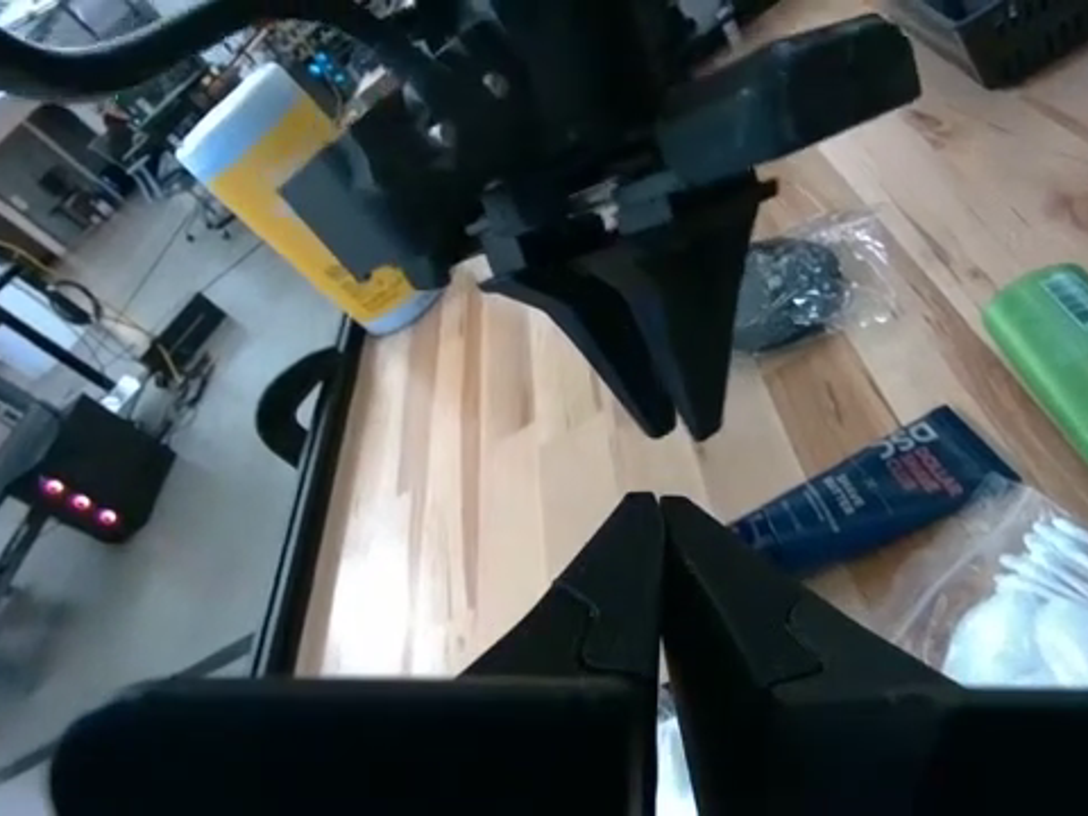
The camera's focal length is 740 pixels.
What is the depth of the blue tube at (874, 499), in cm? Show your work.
Real size ~ 3.4 cm
Edge pixels: (852, 457), (894, 538)
Apparent size = sqrt((894 - 852)**2 + (538 - 457)**2) = 91 px
Distance from the camera = focal length * real size / apparent size = 740 * 3.4 / 91 = 27.6 cm
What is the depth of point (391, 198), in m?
0.165
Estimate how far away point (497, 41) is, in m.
0.182
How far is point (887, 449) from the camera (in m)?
0.278
